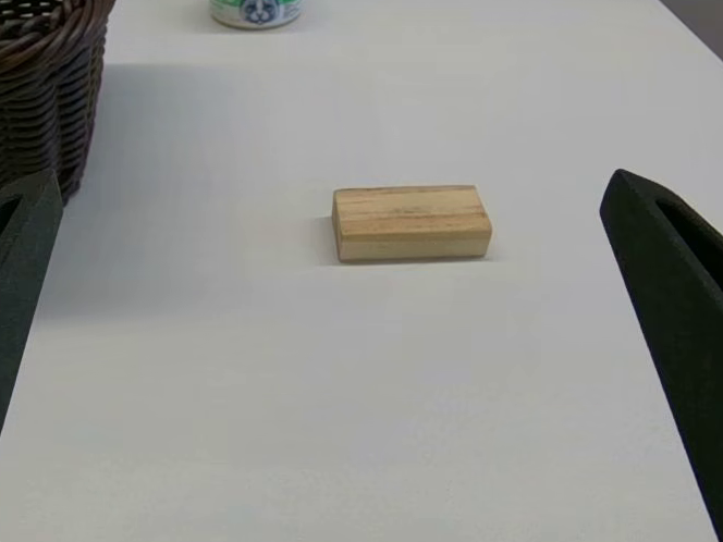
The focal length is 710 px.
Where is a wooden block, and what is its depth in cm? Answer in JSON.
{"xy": [413, 221], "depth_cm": 33.1}
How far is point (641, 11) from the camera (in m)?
0.55
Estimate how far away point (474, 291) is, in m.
0.32
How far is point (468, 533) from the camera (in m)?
0.24
